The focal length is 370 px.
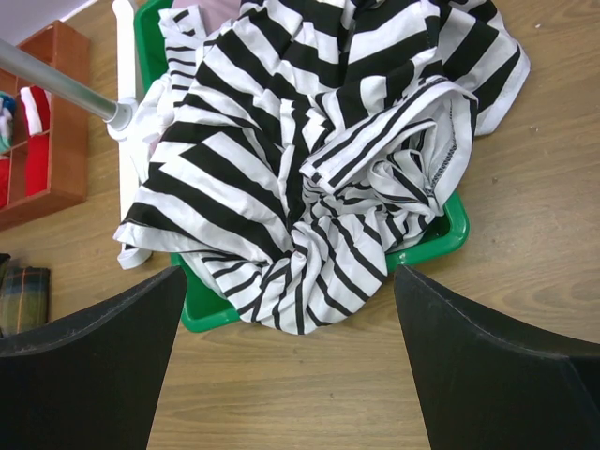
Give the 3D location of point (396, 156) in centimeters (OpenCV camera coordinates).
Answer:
(6.3, -4.8, 24.8)

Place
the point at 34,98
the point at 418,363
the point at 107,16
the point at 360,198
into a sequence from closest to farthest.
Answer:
1. the point at 418,363
2. the point at 360,198
3. the point at 34,98
4. the point at 107,16

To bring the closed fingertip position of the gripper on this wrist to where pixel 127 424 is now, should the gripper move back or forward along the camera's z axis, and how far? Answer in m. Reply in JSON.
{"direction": "back", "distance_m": 0.048}

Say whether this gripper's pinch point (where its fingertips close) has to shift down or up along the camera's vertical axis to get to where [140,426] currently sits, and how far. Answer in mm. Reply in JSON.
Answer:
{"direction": "down", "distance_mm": 40}

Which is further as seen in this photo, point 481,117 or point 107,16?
point 107,16

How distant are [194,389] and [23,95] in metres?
0.461

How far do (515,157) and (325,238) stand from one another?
0.167 metres

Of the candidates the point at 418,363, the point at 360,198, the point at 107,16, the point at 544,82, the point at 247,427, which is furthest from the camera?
the point at 107,16

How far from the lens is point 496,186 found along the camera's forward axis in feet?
0.963

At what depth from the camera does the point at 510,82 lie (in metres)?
0.284

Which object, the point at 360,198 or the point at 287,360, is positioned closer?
the point at 360,198

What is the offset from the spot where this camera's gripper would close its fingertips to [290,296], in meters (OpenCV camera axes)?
(-0.003, 0.030, 0.111)

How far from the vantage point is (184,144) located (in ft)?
1.051

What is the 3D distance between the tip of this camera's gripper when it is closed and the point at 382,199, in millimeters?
130

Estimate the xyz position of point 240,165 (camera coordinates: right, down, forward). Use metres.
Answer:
(-0.052, -0.052, 0.311)

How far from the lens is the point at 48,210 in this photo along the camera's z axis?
20.15 inches

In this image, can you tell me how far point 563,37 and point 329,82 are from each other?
19.0 centimetres

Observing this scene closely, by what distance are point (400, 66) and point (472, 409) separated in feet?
0.743

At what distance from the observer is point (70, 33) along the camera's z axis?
532 mm

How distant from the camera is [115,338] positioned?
95 millimetres

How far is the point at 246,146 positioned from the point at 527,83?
237mm

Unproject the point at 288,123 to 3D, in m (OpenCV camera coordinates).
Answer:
(-0.012, -0.087, 0.307)

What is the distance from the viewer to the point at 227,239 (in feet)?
0.993

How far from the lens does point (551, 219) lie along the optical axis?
0.274 m

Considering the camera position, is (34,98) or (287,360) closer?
(287,360)

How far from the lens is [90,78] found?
1.781ft

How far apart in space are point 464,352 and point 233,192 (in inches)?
9.48
